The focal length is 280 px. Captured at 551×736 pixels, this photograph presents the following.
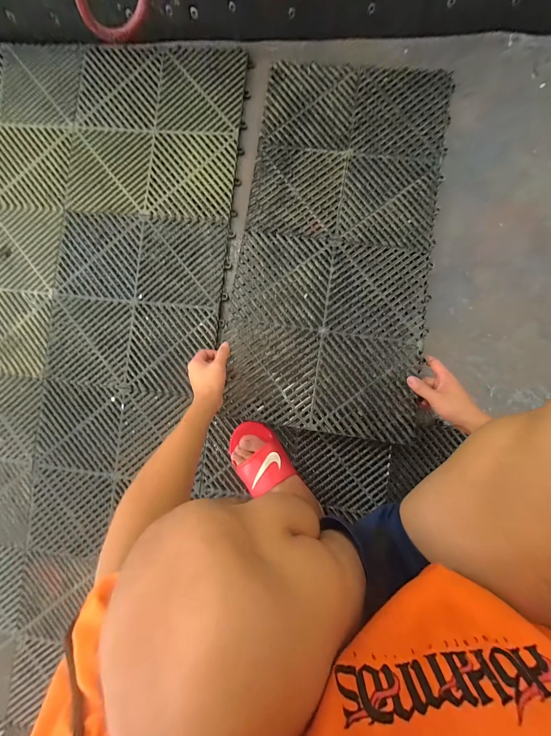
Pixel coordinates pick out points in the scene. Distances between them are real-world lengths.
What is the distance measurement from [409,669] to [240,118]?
2.991 ft

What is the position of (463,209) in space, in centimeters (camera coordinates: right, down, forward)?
(39.5, -33.2, 58.2)

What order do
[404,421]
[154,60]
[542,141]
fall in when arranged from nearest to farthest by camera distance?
[404,421] < [542,141] < [154,60]

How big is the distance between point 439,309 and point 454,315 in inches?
1.43

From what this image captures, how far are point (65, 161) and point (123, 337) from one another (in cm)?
44.7

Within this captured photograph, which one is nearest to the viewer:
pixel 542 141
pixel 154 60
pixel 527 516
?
pixel 527 516

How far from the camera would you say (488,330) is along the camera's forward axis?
589 millimetres

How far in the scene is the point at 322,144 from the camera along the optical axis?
1.994ft

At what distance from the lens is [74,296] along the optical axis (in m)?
0.65

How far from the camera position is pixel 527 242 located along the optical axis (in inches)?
23.18

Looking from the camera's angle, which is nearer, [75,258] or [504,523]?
[504,523]

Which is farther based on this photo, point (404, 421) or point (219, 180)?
point (219, 180)

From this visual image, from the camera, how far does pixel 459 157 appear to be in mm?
591

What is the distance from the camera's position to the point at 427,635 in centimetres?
21.5

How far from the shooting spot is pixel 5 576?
672mm

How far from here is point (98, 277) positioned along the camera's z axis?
0.64m

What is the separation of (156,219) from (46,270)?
0.29 m

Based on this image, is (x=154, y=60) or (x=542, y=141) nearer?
(x=542, y=141)

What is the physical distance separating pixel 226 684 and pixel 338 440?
0.49 metres

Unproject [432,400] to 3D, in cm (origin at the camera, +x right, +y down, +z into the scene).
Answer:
(27.8, 5.7, 49.1)

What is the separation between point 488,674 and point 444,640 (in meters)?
0.03

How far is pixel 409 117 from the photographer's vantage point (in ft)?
1.98

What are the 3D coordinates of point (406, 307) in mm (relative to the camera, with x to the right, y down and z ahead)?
(267, -123, 562)
